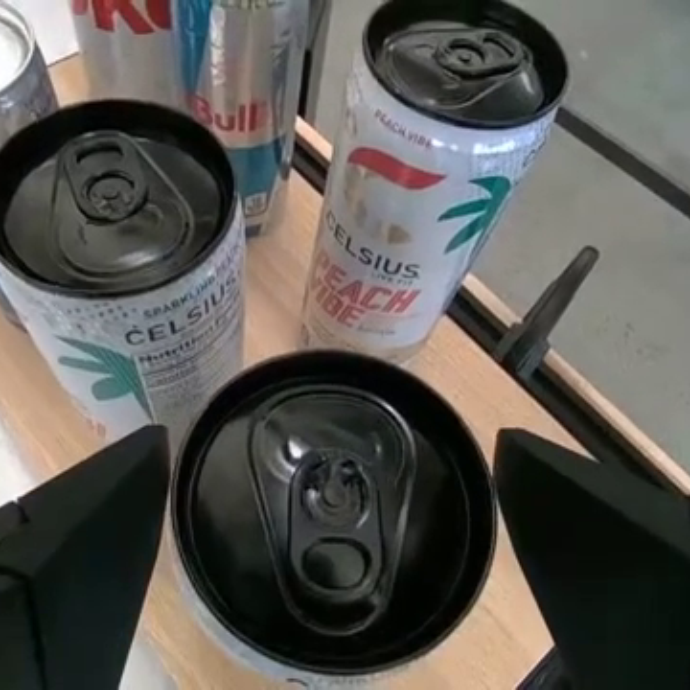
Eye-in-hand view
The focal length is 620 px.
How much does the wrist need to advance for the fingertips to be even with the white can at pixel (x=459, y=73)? 0.080 m
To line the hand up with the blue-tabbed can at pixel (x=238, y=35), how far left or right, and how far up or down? Left 0.025 m; up 0.083 m
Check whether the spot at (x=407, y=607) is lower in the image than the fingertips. Yes
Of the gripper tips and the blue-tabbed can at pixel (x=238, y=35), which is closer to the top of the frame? The blue-tabbed can at pixel (x=238, y=35)
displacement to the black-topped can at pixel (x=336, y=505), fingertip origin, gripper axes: Left 0.001 m; down 0.002 m; back 0.012 m
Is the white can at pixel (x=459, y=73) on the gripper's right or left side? Right
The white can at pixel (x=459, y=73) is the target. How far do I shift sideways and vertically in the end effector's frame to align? Right 0.036 m; up 0.066 m
